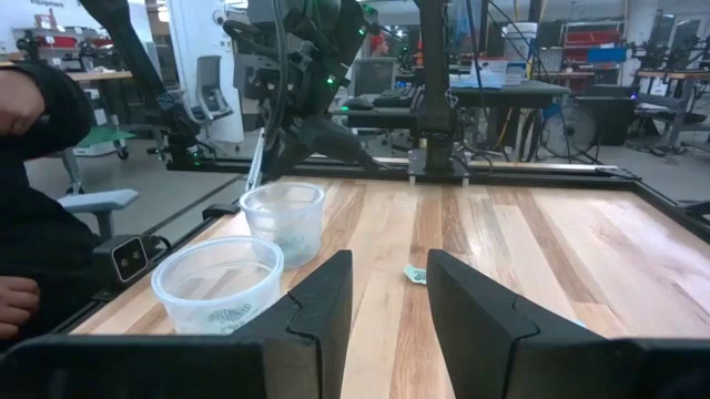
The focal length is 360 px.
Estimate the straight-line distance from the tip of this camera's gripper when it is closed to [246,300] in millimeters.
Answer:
199

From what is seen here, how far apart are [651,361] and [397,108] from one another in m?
1.356

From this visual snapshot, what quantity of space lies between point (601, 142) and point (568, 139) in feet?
1.564

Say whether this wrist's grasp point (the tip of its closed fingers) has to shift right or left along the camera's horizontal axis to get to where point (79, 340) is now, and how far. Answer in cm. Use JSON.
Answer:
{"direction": "left", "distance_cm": 3.8}

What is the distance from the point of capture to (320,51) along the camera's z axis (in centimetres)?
36.6

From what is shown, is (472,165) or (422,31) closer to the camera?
(422,31)

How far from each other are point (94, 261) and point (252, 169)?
1.237 feet

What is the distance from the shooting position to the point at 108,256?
15.62 inches

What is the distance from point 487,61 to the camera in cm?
127.6

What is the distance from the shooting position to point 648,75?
144.28 inches

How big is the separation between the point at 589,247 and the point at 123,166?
4.288 meters

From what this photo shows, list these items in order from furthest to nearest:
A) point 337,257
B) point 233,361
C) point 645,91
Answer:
point 645,91, point 337,257, point 233,361

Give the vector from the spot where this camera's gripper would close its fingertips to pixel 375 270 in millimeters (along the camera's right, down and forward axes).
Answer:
(14, 68, 338)

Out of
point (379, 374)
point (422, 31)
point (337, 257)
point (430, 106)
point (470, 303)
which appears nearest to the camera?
point (470, 303)

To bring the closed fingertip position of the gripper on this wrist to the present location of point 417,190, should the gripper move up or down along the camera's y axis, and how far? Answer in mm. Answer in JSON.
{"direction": "up", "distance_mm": 40}

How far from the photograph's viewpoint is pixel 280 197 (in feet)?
1.600

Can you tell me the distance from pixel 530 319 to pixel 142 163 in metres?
4.496

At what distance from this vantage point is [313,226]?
1.465 feet

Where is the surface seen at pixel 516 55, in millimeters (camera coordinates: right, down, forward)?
(631, -570, 1404)

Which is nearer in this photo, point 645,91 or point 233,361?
point 233,361

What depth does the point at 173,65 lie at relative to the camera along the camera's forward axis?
372.2cm

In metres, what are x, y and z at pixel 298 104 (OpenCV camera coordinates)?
(-0.060, -0.102, 0.380)

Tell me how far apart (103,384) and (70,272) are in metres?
0.510

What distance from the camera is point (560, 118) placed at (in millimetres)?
3542

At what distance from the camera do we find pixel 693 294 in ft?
1.278

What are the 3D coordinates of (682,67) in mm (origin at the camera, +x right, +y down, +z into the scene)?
(3258, -1336, 3552)

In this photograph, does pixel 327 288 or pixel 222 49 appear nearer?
pixel 327 288
